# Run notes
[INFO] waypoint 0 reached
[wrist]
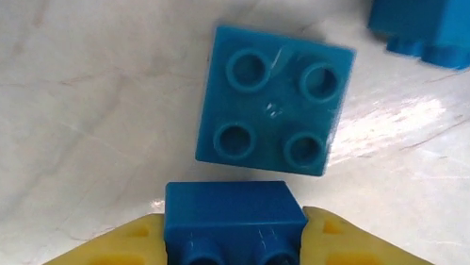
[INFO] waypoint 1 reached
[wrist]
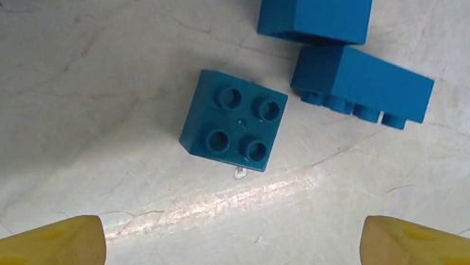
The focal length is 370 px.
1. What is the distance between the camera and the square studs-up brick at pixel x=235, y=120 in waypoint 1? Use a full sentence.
The square studs-up brick at pixel x=235, y=120 in waypoint 1 lies at roughly 138 millimetres from the camera.
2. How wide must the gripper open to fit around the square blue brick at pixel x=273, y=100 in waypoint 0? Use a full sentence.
The square blue brick at pixel x=273, y=100 in waypoint 0 has a width of 31 millimetres.
